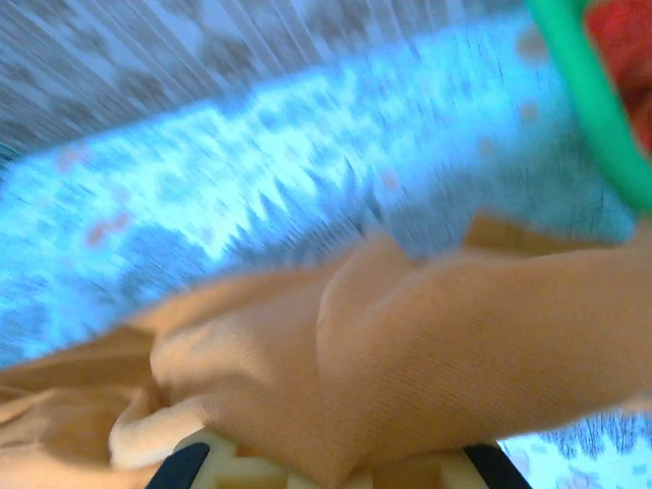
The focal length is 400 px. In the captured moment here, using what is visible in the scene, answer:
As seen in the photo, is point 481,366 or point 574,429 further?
point 574,429

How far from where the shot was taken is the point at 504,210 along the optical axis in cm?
28.1

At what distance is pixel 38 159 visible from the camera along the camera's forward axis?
0.61 metres

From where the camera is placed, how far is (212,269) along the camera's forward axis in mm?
375

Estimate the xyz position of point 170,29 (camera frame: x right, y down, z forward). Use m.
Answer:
(-0.173, -0.235, 0.430)

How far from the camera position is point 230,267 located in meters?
0.37

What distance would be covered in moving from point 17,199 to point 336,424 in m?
0.71

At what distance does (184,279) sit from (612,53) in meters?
0.38

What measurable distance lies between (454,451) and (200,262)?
35.5 cm

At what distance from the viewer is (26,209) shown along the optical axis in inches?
22.30

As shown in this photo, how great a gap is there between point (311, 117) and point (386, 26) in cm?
12.4

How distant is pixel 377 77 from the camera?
37.8cm

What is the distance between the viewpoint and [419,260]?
0.29m

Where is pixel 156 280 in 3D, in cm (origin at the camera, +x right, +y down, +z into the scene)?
(-17.5, 3.7, 40.1)

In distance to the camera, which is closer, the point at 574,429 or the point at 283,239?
the point at 574,429

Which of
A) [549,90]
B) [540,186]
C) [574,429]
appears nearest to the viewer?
[574,429]

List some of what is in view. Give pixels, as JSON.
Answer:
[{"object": "fabric", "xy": [428, 346]}]

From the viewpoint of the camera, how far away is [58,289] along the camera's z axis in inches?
18.30
